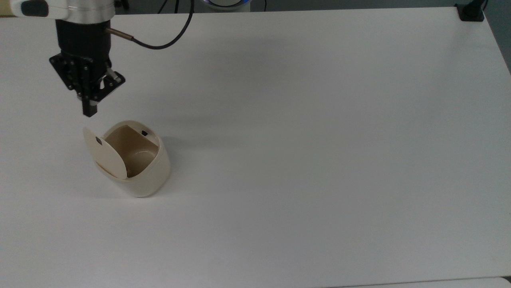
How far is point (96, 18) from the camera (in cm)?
49.0
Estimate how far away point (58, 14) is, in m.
0.471
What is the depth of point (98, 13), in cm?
48.7
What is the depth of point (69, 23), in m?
0.503
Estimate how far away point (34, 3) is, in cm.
45.4
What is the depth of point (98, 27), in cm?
51.2
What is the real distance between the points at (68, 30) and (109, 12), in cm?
6.1
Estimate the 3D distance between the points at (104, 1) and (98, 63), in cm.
10.1
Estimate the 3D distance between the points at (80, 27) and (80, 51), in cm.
3.4
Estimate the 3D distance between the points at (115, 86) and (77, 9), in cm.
12.6
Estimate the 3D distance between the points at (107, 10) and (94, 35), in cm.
4.1
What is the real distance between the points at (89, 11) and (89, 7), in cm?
0.4
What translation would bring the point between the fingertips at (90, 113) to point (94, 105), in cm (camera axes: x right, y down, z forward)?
1.6, -1.1, -2.0
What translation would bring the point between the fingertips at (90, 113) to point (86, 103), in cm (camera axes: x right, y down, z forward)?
0.6, -1.3, -2.6
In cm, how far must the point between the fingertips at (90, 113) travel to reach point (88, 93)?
5.4
